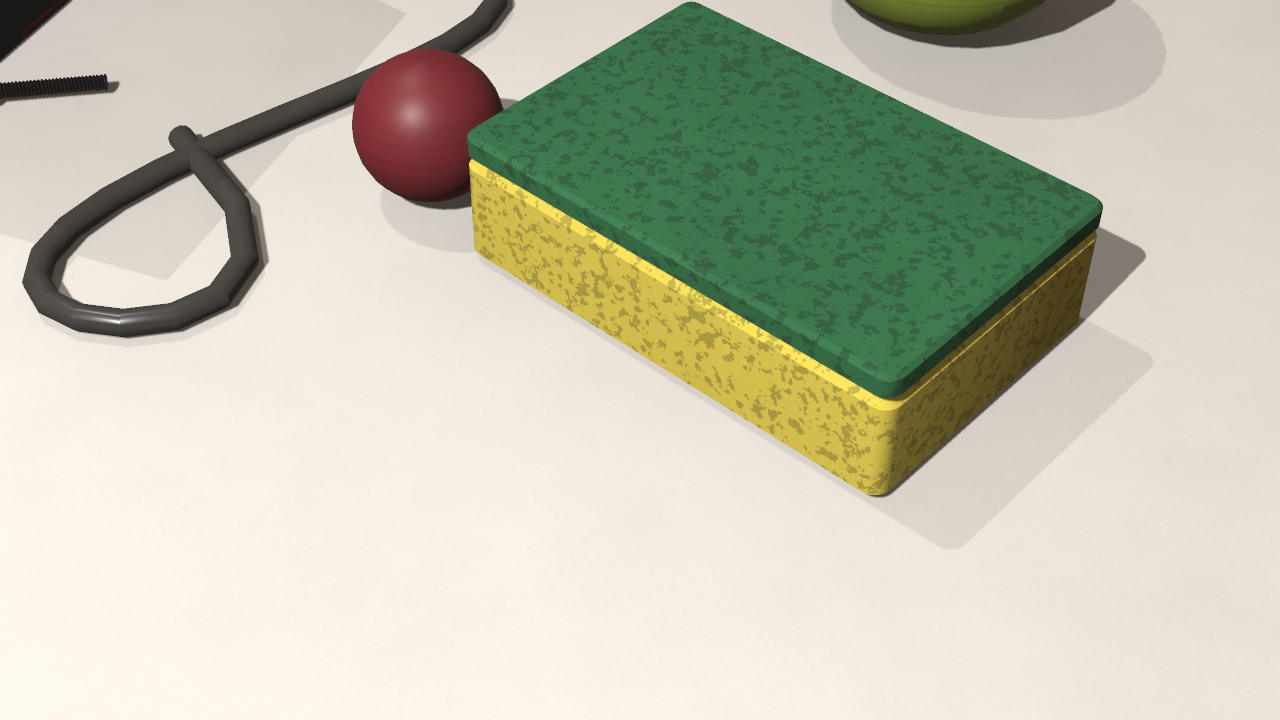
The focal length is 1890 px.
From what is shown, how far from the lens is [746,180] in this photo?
1.215 feet

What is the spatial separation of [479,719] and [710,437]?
7.8 cm

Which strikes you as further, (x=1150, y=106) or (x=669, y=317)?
(x=1150, y=106)

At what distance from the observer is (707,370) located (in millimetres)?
364

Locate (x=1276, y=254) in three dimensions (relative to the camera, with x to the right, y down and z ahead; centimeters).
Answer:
(13.6, -2.3, 40.5)

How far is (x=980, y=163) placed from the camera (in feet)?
1.231

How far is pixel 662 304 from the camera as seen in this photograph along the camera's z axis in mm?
363

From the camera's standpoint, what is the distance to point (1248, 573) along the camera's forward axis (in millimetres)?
339

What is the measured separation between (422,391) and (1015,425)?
0.116 m

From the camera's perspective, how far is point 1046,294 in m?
0.364

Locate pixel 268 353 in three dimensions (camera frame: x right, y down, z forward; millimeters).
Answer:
(-75, -1, 379)

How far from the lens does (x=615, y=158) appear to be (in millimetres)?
375

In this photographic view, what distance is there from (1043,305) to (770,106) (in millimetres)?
70

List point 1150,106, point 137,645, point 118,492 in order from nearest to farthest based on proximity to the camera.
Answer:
point 137,645, point 118,492, point 1150,106

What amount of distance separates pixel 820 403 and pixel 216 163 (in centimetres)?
15.4

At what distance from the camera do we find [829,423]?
346 millimetres

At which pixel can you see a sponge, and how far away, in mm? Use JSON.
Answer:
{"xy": [784, 238], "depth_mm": 357}

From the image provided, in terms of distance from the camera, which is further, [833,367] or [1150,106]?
[1150,106]
